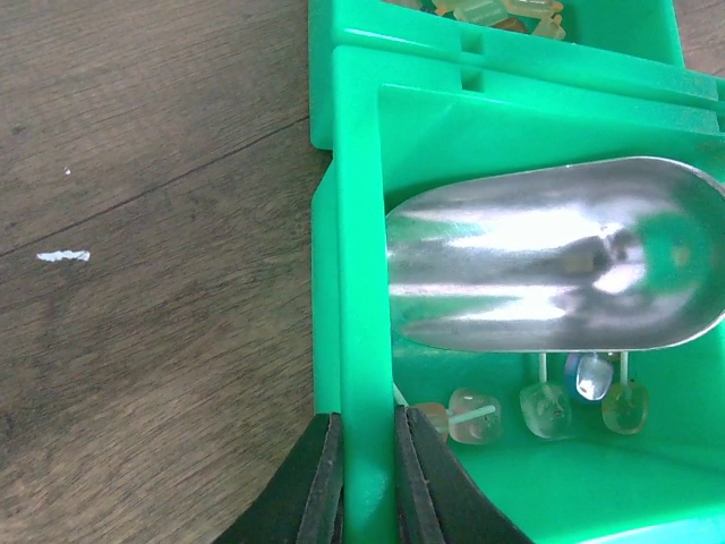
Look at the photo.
**Question:** Is the scoop @ 590,255 on the gripper's right or left side?
1. left
2. right
**Answer:** 2. right

**Question:** From this vantage point, how far off is the scoop @ 590,255?
1. 9.6 cm
2. 21.3 cm
3. 31.7 cm
4. 14.3 cm
**Answer:** 4. 14.3 cm

